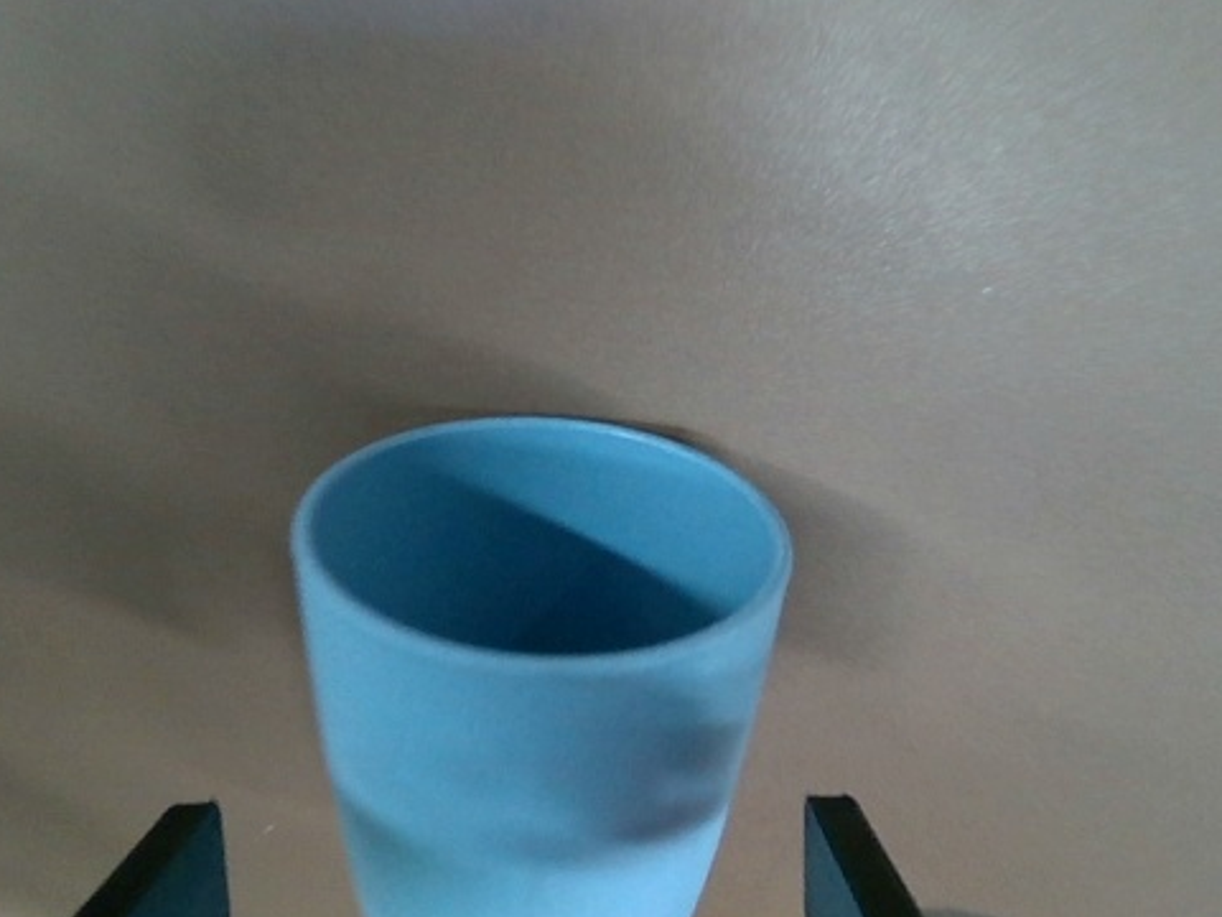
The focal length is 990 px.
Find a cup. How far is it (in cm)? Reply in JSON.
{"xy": [538, 594], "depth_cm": 19.6}
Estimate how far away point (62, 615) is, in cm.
20.9
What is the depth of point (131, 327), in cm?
18.6
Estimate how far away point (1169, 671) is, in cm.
20.0
